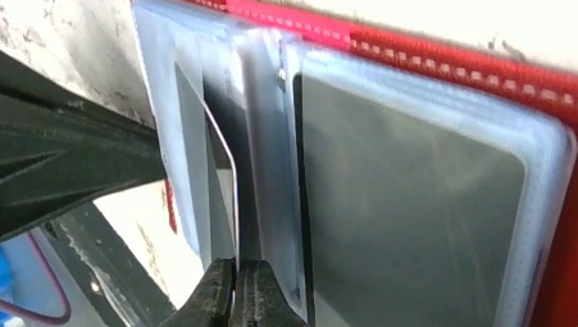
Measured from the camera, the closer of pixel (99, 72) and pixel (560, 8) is pixel (560, 8).
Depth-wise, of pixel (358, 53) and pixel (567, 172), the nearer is pixel (567, 172).
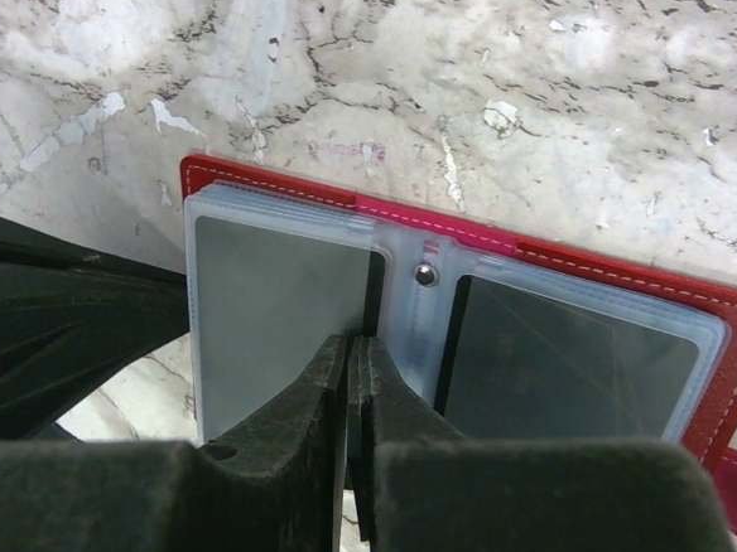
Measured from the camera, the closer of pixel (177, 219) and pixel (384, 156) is pixel (384, 156).
